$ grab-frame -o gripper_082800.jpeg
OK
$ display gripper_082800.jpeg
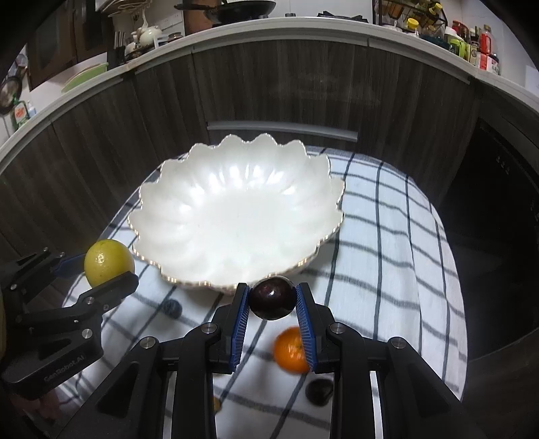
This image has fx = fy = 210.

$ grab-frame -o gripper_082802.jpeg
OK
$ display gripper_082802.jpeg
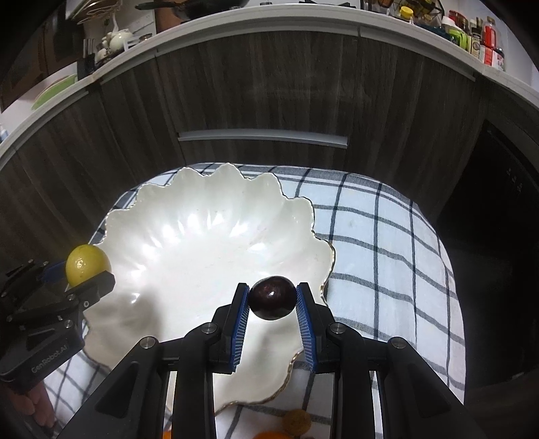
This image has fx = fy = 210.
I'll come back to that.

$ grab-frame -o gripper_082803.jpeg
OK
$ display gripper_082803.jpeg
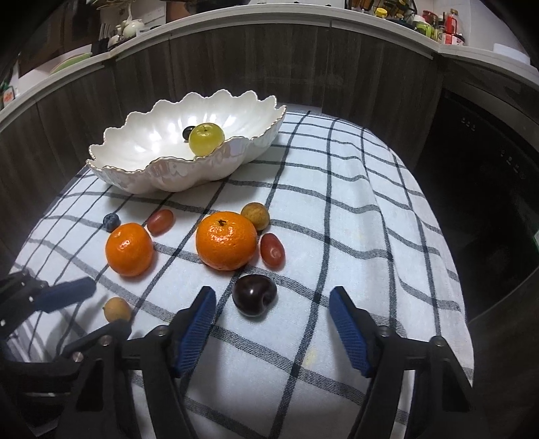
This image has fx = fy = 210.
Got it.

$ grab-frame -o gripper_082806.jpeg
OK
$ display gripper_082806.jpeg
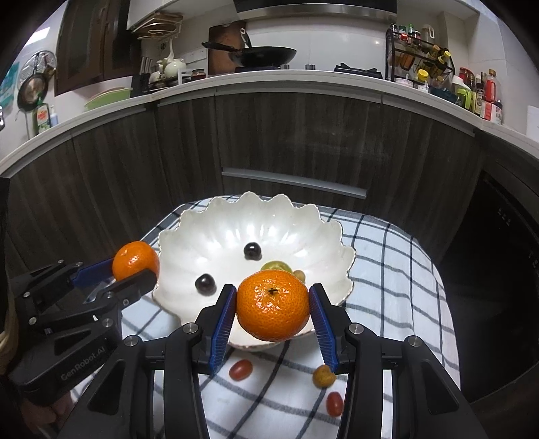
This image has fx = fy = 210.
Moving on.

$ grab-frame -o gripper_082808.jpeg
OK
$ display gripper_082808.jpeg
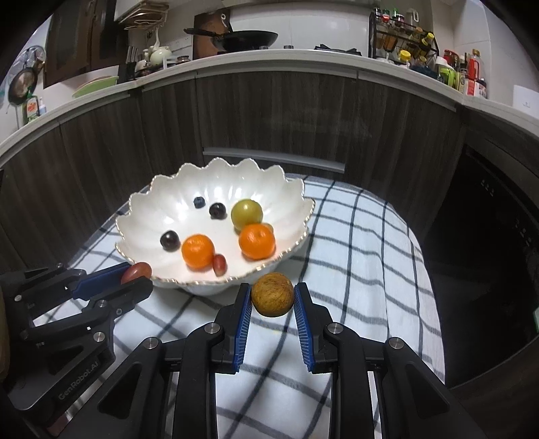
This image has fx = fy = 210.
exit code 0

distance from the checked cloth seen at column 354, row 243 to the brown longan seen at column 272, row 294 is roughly 23.7 centimeters
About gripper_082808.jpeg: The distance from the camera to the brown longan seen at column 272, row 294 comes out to 10.6 centimeters.
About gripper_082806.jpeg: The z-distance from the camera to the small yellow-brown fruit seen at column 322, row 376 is 17.7 centimeters.
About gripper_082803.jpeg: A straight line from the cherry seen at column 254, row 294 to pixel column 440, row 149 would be 71.8 centimeters long.
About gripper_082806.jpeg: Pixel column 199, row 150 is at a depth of 82.4 centimeters.
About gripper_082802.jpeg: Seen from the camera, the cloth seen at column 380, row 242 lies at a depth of 25.2 centimeters.
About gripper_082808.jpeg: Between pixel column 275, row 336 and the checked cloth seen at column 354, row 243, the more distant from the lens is the checked cloth seen at column 354, row 243.
